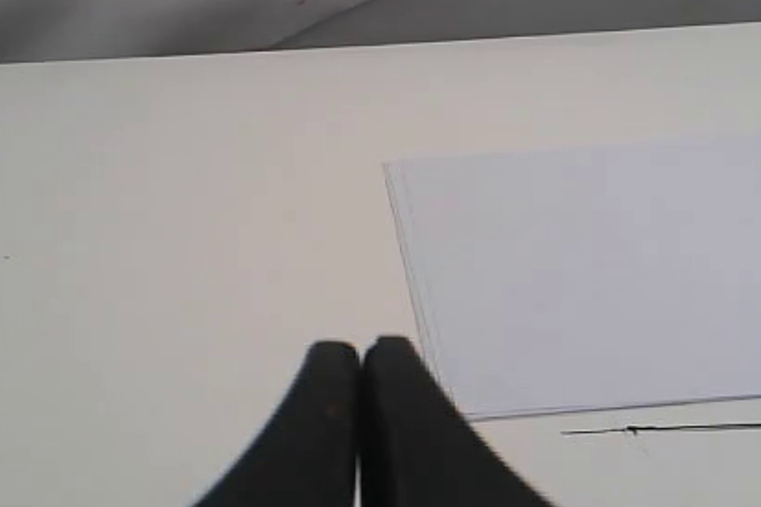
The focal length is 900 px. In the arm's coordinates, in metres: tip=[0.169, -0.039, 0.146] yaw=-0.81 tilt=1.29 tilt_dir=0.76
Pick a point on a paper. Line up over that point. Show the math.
Paper: pixel (758, 266)
Going straight down, the gripper lands: below the picture
Gap right in the picture ≈ 0.195 m
Gap up in the picture ≈ 0.260 m
Picture right, in the arm's axes = (cos(yaw), sin(yaw)) = (cos(-0.81), sin(-0.81)) = (0.689, -0.724)
Picture up, in the arm's axes = (-sin(yaw), cos(yaw)) = (0.724, 0.689)
Move = gap right × picture right + gap up × picture up = 0.195 × (0.689, -0.724) + 0.260 × (0.724, 0.689) = (0.323, 0.038) m
Target = tip + move = (0.169, -0.039) + (0.323, 0.038) = (0.492, -0.001) m
Distance to move = √(0.323² + 0.038²) = 0.325 m
Lined up before moving (within 0.02 m)? 0.325 ≥ 0.02, so no
